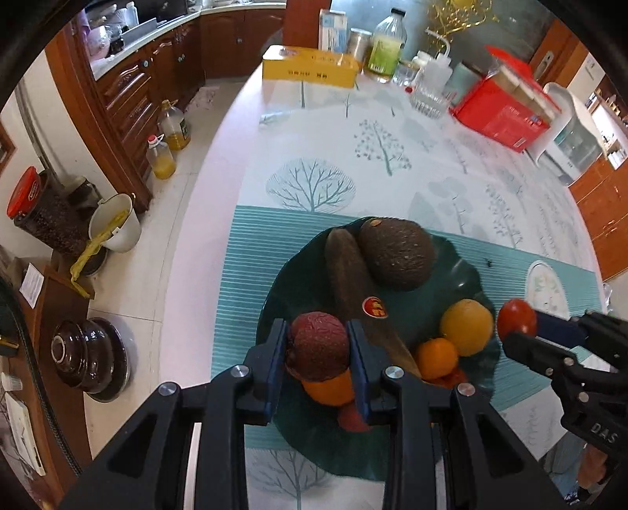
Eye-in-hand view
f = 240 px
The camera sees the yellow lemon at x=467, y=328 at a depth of 17 centimeters.
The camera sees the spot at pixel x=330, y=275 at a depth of 19 centimeters.
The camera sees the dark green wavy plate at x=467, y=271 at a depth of 22 centimeters.
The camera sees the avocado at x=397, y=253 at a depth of 18 centimeters.
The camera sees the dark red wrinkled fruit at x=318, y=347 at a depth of 10 centimeters.
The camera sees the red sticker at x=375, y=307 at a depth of 18 centimeters.
